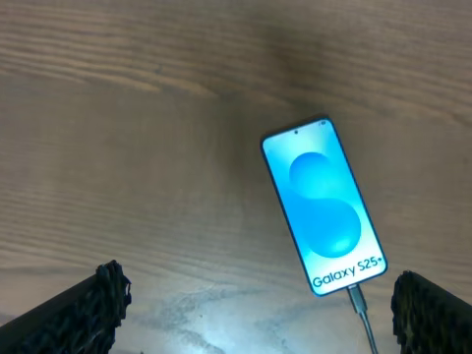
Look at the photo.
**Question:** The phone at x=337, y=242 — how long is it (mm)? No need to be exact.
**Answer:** 156 mm

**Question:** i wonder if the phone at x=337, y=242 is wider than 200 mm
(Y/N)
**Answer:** N

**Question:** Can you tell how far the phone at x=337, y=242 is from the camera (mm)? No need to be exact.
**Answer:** 294 mm

